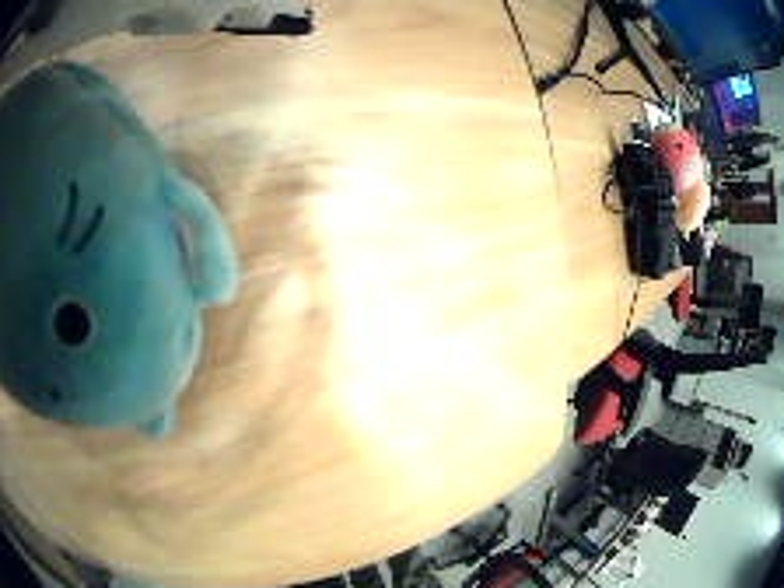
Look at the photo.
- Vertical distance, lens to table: 4.9 in
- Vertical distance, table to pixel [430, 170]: 0.0 in
